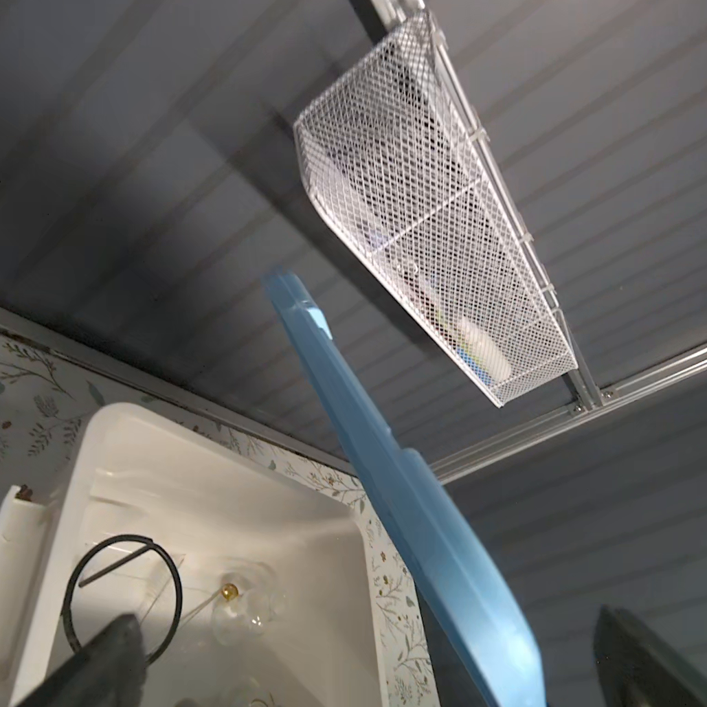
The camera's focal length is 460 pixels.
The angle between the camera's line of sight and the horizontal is 23 deg.
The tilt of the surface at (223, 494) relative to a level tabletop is 85 deg.
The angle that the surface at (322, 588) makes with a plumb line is 8 deg.
